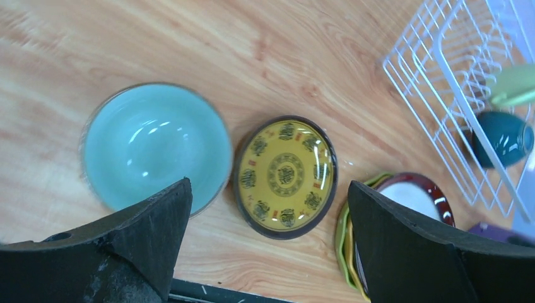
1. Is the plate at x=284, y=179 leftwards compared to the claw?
no
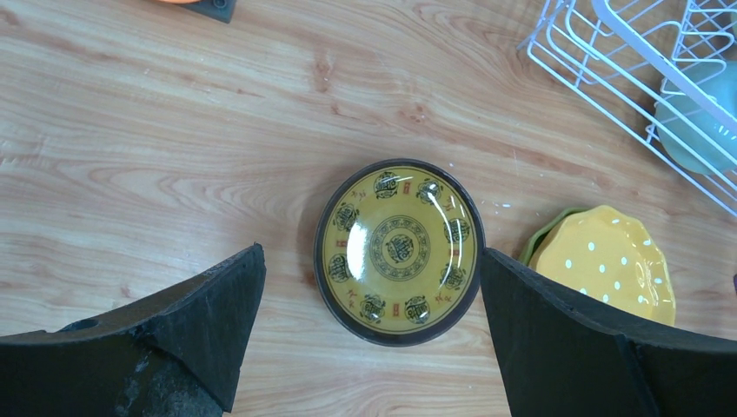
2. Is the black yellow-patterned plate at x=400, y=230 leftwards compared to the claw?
no
